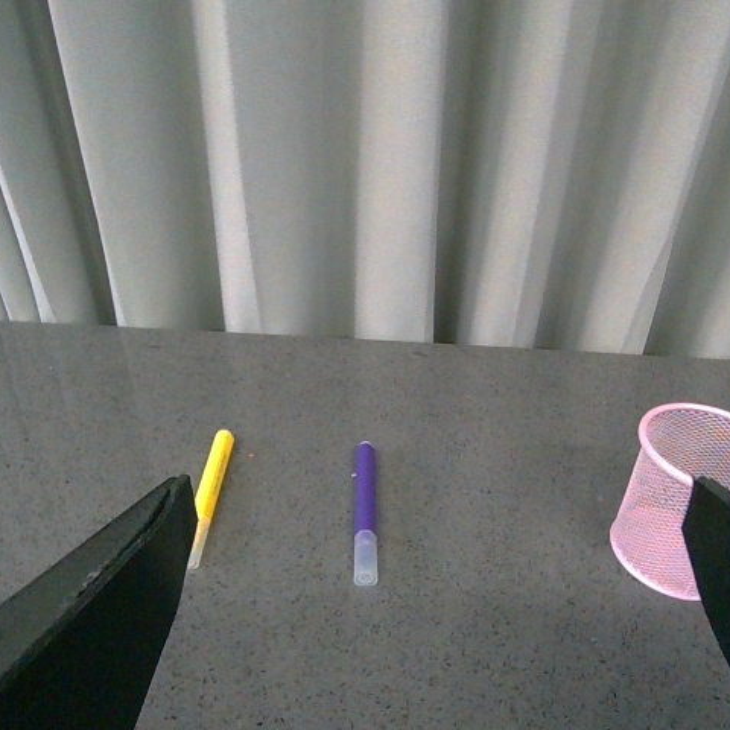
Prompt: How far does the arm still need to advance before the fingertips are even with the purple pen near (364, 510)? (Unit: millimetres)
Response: ~251 millimetres

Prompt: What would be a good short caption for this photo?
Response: Two markers and a pink mesh holder

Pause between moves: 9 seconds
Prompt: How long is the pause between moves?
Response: The pause between moves is 9 seconds.

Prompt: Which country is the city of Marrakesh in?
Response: Marrakesh is in Morocco.

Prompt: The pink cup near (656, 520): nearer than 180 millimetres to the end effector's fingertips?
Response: no

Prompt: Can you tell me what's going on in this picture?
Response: A yellow marker and a purple marker lie on a dark gray speckled surface near a pink mesh holder, with a pale curtain behind them and dark gripper fingers at the edges.

